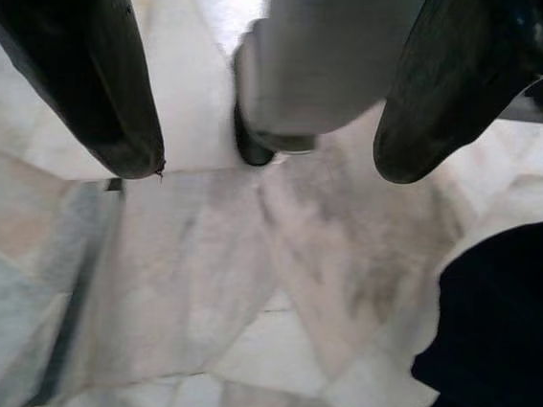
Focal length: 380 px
Input: How far does the surface at (369, 263) lie from the point of view of this shot, in meters?
Output: 0.612 meters
Input: does the surface at (41, 188) exceed 0.23 meters in distance from the camera
Write 1 for yes and 0 for no.
Output: 1
Input: 0.28 meters — is the surface at (163, 229) closer than that to the camera? Write 1 for yes and 0 for no.
Output: 0
Input: How far back from the lens is the surface at (169, 54), in meters?
Output: 0.564 meters
Input: i need the depth for the surface at (488, 196)
Measure in meters.
Output: 0.646 meters
